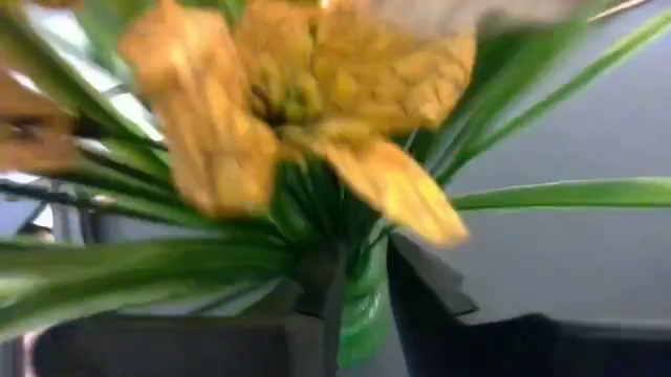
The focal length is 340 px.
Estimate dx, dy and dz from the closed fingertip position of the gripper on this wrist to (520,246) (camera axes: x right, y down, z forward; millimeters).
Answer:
(147, 28, 181)

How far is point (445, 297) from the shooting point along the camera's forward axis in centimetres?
6.5

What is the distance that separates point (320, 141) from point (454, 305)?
0.055 m

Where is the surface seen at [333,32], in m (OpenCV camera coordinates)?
(-0.001, -0.046, 0.097)

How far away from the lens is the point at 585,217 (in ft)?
1.004

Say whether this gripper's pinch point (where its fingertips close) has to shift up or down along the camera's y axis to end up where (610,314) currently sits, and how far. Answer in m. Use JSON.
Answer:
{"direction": "down", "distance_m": 0.076}

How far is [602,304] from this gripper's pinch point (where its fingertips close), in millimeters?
261

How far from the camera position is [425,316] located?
0.071 meters

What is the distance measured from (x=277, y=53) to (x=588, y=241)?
0.318 m

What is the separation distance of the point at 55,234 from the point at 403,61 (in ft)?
1.035

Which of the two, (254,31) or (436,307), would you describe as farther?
(254,31)

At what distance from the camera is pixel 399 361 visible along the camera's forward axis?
0.793 ft

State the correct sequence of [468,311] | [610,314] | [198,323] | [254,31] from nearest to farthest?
[198,323], [468,311], [254,31], [610,314]

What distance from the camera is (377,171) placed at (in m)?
0.093

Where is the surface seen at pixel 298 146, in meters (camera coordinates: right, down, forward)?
(-0.011, -0.013, 0.098)

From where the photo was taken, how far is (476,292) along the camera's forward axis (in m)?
0.269

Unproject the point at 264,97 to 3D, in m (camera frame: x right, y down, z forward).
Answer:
(-0.021, -0.027, 0.099)

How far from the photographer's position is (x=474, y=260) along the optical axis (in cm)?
28.3

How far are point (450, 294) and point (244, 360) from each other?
4.5 cm

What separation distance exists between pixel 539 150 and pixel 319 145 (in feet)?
1.085

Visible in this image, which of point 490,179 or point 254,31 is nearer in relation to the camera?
point 254,31

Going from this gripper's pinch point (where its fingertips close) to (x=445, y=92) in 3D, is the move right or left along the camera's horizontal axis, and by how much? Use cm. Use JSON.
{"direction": "right", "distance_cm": 2.1}

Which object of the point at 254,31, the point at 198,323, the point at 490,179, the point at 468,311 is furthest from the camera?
the point at 490,179

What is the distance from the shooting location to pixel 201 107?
8.8 cm

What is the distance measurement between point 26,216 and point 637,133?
59.6cm

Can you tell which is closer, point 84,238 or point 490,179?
point 84,238

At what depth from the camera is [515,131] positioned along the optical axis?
0.360m
